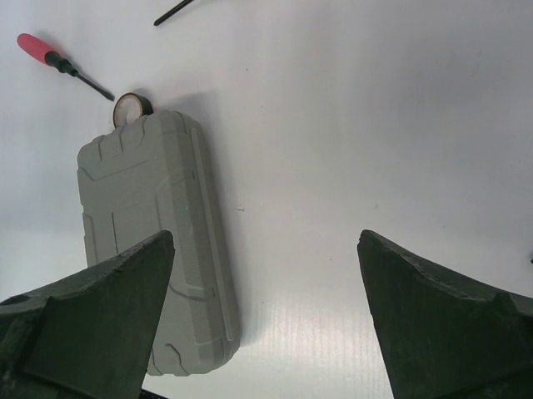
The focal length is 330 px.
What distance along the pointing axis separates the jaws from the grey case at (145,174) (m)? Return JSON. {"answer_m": 0.090}
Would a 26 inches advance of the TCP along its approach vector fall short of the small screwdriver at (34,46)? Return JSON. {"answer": false}
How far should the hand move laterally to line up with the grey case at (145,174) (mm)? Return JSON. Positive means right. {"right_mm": -92}
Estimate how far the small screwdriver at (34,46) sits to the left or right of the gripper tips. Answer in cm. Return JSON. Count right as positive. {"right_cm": -26.0}
